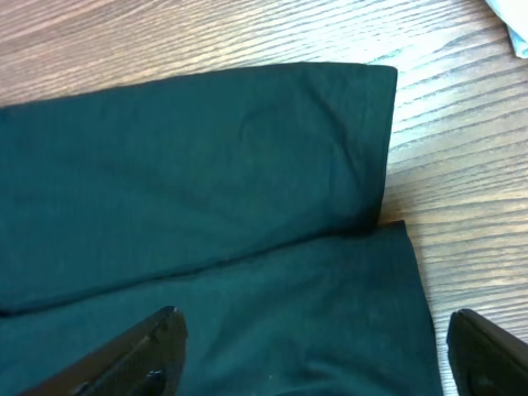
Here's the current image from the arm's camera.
fingertips to the cloth at pixel [178, 191] (mm) = 247
